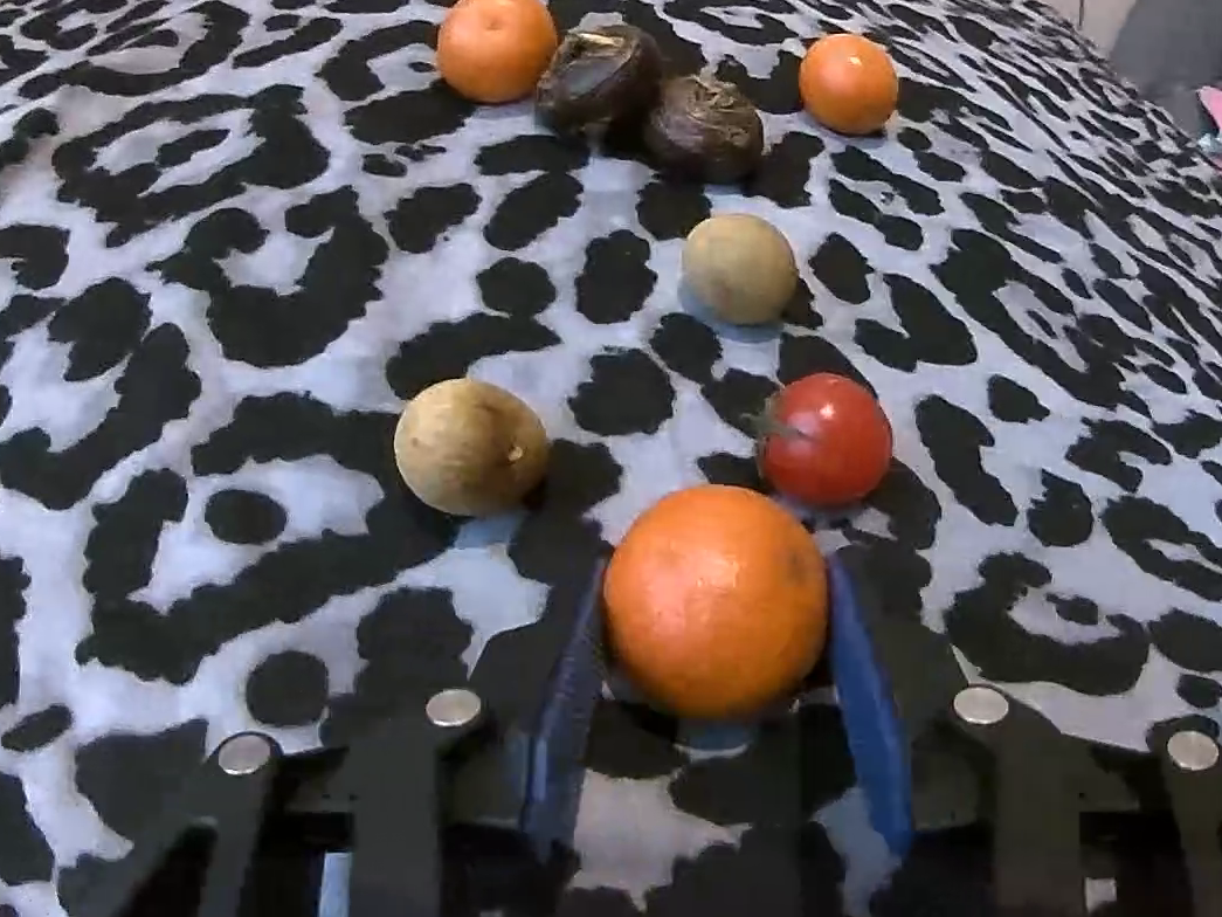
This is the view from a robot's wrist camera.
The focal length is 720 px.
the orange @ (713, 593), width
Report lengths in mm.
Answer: 35 mm
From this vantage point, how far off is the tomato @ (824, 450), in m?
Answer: 0.141 m
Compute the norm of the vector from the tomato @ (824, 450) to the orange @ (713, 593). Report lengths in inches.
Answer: 1.9 in
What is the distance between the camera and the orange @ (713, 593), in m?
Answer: 0.102 m
